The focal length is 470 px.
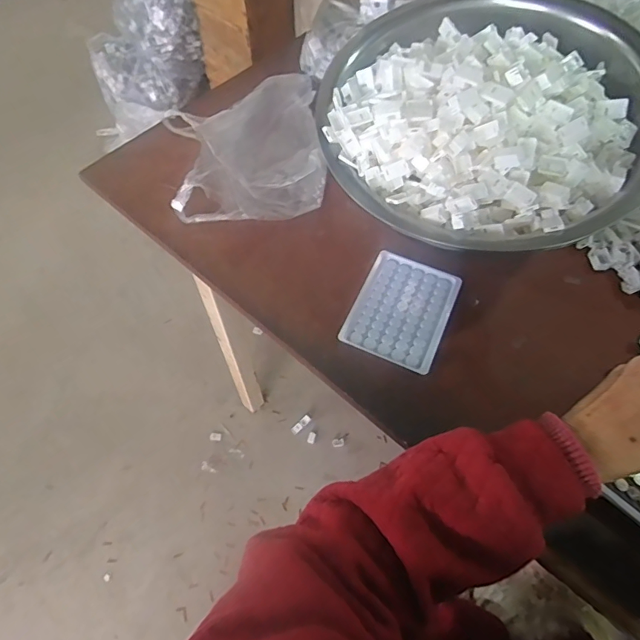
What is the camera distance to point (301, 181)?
58.1cm

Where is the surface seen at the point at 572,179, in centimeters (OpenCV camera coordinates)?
(24.6, -13.7, 45.7)

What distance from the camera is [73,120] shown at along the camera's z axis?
1.671 m

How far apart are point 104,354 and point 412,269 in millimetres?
1016

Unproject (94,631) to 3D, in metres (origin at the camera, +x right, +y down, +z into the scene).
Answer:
(-0.465, 0.642, 0.967)

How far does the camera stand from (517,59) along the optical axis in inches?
17.65

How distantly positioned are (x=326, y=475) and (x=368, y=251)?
75.2 centimetres

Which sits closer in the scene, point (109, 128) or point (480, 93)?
point (480, 93)

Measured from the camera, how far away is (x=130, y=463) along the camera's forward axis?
111.6 centimetres

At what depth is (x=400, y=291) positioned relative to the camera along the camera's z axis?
0.520 meters

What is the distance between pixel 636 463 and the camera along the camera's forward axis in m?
0.294

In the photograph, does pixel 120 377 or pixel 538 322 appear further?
pixel 120 377

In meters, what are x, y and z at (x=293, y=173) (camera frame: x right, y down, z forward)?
(-0.031, -0.174, 0.559)

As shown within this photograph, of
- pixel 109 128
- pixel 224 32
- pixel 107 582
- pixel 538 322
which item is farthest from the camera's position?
pixel 109 128

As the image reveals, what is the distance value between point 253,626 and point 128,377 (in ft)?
3.492

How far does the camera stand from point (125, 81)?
1528mm

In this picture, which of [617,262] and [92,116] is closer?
[617,262]

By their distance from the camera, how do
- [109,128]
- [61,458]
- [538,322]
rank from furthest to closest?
[109,128]
[61,458]
[538,322]

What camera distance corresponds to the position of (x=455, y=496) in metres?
0.295

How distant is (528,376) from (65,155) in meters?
1.680

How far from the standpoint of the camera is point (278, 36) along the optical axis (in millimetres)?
1299

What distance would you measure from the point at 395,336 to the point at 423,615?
0.851ft

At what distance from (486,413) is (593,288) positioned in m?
0.214
